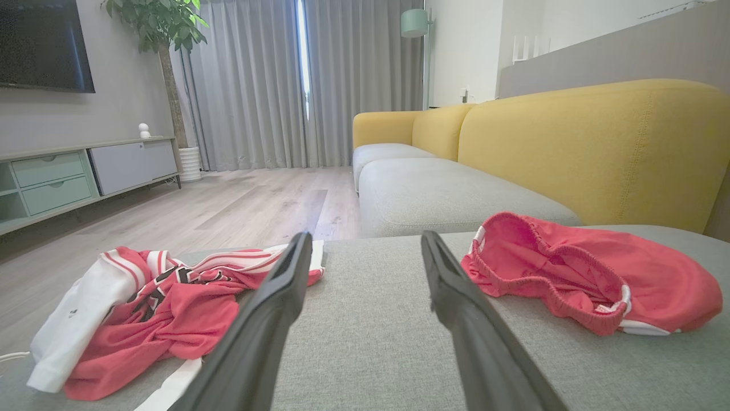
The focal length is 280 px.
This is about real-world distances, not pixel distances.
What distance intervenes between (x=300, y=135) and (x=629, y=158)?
11.413ft

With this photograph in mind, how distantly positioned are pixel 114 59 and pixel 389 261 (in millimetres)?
3234

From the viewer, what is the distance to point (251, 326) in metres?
0.065

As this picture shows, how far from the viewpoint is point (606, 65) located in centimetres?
101.3

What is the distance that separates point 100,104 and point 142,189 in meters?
0.838

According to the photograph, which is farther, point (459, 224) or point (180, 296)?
point (459, 224)

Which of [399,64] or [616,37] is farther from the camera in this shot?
[399,64]

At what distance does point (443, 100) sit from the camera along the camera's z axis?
280.6 centimetres

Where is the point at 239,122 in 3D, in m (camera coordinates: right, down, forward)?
(-1.615, -1.225, 3.551)

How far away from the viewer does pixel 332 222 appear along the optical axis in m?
1.684

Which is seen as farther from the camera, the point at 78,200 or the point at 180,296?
the point at 78,200

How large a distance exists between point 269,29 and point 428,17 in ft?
6.123

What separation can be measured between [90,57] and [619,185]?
332.8 cm

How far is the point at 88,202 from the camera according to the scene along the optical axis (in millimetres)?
1709

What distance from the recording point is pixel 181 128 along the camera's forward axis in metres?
2.947

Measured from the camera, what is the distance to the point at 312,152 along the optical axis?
12.228ft

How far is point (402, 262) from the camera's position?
39.8 cm

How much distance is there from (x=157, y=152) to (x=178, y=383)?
278.5 cm

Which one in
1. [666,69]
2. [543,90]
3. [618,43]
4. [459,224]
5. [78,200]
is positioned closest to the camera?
[459,224]

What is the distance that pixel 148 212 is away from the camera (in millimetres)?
1975

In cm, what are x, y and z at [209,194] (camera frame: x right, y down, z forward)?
(-137.7, -20.6, 243.2)

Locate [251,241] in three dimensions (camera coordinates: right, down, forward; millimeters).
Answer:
(-599, 123, 1458)

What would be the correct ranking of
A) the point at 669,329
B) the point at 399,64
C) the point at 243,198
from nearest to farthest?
the point at 669,329 < the point at 243,198 < the point at 399,64
